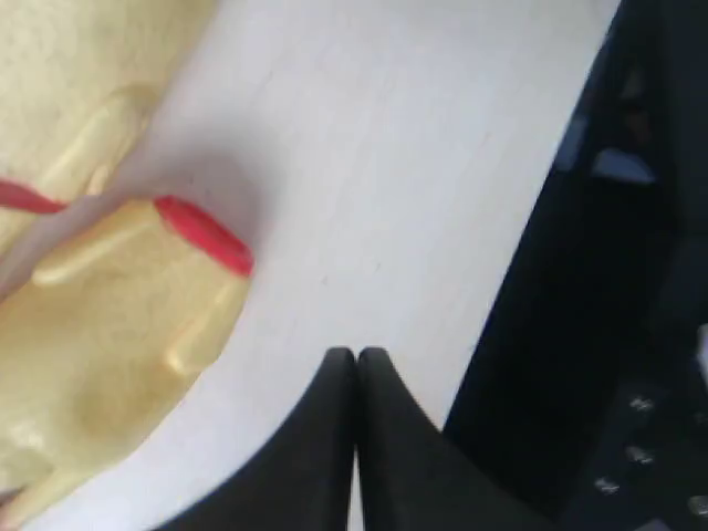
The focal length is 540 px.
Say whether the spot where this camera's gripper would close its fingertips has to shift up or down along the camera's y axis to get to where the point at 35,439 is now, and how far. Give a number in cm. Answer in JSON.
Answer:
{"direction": "down", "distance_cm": 3.9}

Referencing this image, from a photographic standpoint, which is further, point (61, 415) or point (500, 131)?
point (500, 131)

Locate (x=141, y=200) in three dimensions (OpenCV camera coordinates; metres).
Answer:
(-0.086, -0.016, 0.224)

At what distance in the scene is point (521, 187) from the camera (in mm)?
294

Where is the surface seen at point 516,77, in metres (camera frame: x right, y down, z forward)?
(0.085, -0.085, 0.284)

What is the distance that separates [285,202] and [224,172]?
0.033m

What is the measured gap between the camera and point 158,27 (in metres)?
0.207

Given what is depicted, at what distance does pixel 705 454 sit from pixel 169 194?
0.316 metres

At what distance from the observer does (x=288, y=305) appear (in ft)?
0.921

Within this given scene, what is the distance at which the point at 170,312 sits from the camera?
8.67 inches

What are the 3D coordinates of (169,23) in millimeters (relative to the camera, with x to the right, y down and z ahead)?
(-69, -83, 210)

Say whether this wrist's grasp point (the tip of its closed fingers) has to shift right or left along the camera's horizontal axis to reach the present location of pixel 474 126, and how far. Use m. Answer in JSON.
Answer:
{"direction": "right", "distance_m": 0.062}

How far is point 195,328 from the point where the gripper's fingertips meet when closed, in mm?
124

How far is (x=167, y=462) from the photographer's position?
0.927 feet

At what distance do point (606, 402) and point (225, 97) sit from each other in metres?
0.254

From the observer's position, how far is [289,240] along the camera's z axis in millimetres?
275

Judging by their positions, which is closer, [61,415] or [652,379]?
[61,415]

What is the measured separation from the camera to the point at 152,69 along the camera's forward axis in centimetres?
21.4

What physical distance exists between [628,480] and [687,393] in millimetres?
58

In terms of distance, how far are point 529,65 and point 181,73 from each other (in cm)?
17.4

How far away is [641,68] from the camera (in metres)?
0.321

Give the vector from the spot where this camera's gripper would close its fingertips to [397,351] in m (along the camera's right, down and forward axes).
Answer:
(0.023, 0.028, 0.176)

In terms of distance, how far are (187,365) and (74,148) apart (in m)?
0.096

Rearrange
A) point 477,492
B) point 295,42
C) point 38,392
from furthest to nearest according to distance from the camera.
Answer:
point 295,42 → point 38,392 → point 477,492

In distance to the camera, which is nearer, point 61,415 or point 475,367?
point 61,415

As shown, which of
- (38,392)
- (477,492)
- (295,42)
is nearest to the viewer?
(477,492)

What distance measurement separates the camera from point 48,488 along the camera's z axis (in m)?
0.209
